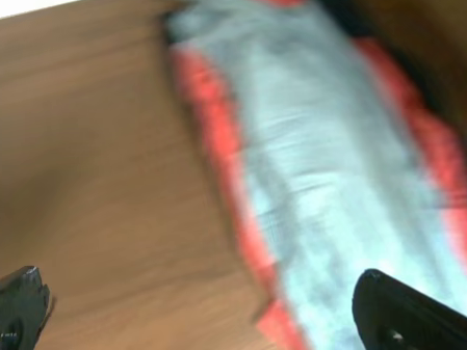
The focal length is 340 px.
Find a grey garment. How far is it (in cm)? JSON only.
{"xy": [343, 195], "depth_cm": 32.2}
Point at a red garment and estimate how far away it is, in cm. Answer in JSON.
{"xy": [205, 88], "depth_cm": 38.9}
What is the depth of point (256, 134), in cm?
34.5
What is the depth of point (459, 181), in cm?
33.7
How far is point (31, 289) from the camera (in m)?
0.088
